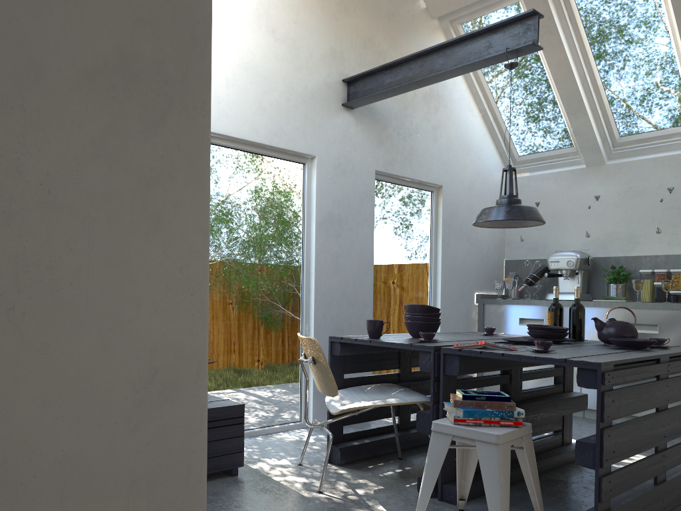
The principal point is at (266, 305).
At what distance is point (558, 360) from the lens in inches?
99.3

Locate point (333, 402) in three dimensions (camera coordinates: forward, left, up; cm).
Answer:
(342, -38, -57)

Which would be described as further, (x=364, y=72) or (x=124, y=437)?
(x=364, y=72)

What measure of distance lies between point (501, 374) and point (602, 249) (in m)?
2.97

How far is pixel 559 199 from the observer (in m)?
5.88

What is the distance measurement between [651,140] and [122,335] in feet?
18.3

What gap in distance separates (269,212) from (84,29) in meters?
2.87

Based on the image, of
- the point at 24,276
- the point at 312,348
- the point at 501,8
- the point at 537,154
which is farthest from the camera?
the point at 537,154

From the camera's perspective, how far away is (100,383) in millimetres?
1583

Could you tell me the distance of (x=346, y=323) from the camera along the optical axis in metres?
4.78

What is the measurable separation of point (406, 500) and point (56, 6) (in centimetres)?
263

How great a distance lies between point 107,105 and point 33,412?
836 millimetres

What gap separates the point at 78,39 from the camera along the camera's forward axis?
5.00 feet

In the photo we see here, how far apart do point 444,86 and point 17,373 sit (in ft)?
17.2

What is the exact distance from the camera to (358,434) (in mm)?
3797

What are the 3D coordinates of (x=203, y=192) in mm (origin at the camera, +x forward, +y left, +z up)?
(1777, 194, 344)

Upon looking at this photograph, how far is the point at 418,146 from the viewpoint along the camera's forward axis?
17.5 feet

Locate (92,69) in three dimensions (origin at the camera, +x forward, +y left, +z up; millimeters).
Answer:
(1549, 462, 627)

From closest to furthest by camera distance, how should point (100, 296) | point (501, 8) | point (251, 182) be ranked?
point (100, 296) → point (251, 182) → point (501, 8)

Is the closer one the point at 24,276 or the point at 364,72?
the point at 24,276

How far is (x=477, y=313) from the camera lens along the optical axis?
19.7 feet

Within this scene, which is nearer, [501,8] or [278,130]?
[278,130]

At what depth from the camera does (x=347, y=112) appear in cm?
473
